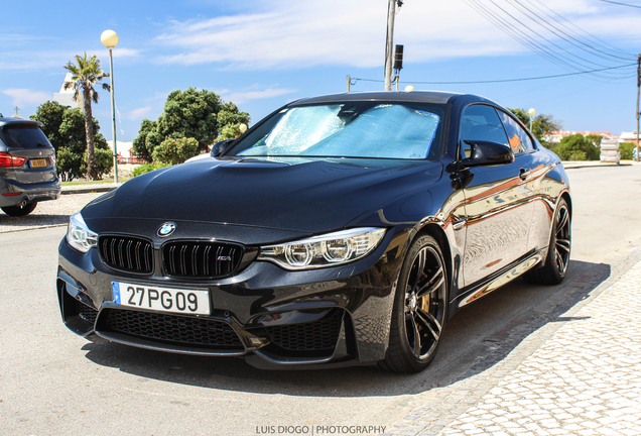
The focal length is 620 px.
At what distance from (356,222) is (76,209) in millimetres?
10518

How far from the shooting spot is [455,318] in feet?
14.6

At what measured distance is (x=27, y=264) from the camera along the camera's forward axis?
20.5 feet

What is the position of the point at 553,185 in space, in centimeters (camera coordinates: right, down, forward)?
(201, -28, 536)

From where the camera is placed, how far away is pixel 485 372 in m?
3.28

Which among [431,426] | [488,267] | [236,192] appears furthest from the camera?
[488,267]

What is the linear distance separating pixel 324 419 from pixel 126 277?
1.13m

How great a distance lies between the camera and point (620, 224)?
974 centimetres

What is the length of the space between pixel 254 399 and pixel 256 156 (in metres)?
1.77

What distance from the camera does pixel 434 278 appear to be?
11.0 feet

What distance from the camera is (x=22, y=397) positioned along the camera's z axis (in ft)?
9.71

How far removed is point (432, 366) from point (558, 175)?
9.44ft

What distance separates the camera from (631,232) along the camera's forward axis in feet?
29.0

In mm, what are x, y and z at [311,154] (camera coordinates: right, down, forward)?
(-54, -398, 3936)

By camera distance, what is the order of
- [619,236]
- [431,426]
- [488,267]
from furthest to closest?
[619,236] > [488,267] > [431,426]

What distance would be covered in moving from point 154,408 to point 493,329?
2.34 metres

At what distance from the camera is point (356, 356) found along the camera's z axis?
286 centimetres

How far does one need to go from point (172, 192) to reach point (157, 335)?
0.75 metres

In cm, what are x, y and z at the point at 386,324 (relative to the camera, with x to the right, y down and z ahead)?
(31, 50, 291)

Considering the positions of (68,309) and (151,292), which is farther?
(68,309)

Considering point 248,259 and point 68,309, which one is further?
point 68,309

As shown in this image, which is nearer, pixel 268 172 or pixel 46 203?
pixel 268 172

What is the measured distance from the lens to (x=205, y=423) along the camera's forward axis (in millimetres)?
2666
